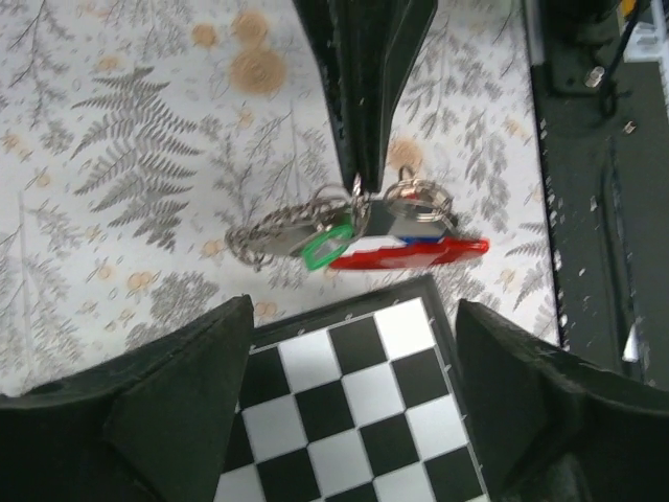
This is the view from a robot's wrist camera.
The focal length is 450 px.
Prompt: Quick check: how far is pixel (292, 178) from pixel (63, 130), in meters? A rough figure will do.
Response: Around 0.18 m.

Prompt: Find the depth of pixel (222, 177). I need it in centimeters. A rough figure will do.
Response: The camera is 36 cm from pixel (222, 177).

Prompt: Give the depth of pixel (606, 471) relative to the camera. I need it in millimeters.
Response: Pixel (606, 471) sits about 55 mm away.

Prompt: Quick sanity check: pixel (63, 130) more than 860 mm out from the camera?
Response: no

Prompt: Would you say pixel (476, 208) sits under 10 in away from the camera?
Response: no

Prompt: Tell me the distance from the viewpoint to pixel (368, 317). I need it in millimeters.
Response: Roughly 323 mm from the viewpoint.

